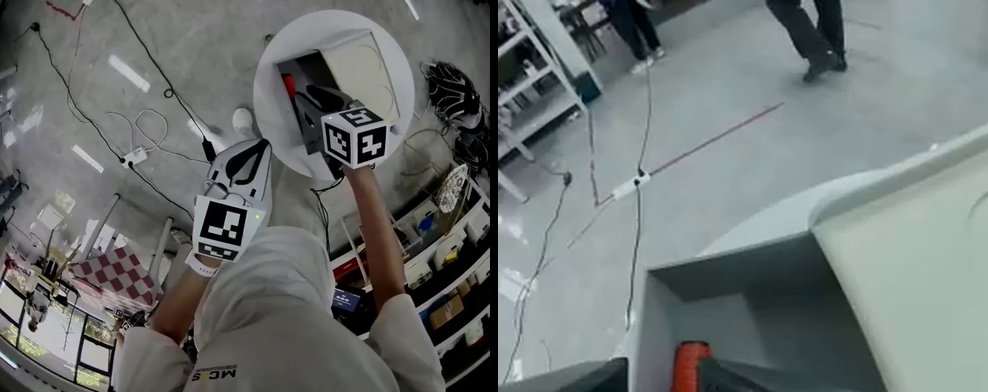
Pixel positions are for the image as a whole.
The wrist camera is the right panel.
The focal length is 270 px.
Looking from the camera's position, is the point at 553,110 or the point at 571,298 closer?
the point at 571,298

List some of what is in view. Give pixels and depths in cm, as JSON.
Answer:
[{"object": "box wall", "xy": [754, 283], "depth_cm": 17.2}]

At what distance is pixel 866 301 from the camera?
10.7cm

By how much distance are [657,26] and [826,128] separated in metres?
2.445

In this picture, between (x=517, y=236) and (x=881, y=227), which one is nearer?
(x=881, y=227)

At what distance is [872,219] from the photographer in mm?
130

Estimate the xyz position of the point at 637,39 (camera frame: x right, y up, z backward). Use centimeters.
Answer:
(-94.1, 156.2, -238.2)

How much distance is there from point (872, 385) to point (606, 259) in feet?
3.974

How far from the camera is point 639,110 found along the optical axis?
2.015 meters

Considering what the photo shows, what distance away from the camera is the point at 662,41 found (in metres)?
2.825

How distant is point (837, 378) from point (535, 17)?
333.6 centimetres

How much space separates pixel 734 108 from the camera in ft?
5.379

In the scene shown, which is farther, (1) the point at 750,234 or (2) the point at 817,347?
(1) the point at 750,234

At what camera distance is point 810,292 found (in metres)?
0.173

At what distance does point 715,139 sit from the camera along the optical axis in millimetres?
1482

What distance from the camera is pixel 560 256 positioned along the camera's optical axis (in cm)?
118.9

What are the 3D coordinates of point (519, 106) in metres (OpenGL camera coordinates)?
(-2.751, 1.245, -2.685)

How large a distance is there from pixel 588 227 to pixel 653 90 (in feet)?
4.634
